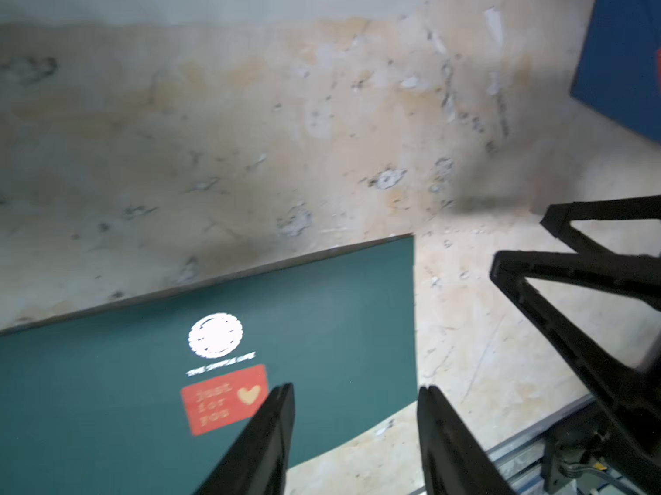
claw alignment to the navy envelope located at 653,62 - Right 9.4 inches, up 3.8 inches
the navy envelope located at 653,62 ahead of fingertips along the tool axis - 8.2 inches
